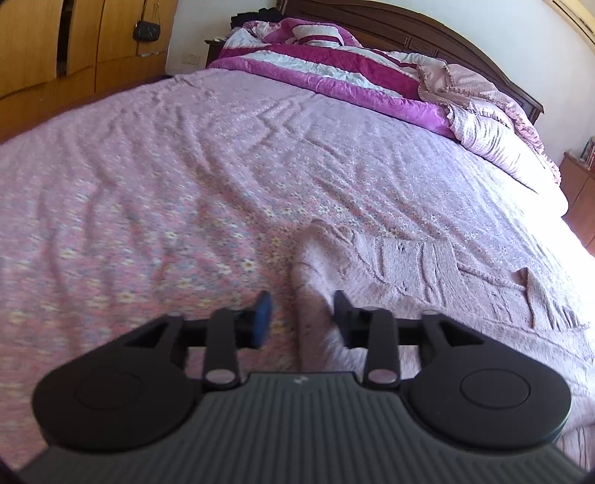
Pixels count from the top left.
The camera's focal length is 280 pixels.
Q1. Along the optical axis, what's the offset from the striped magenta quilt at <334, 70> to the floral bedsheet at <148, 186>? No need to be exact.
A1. -98 centimetres

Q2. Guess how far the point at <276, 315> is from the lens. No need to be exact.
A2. 17 centimetres

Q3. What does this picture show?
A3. A black two-fingered gripper is in front of a bed with a floral sheet, a light pinkish garment spread on it, and bunched bedding near the headboard.

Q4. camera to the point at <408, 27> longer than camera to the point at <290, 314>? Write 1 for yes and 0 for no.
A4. 1

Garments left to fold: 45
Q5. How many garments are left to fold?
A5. 45 garments

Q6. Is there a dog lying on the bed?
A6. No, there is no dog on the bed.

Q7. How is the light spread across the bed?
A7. The right side of the bed is brightly lit, while the left side is dimmer.

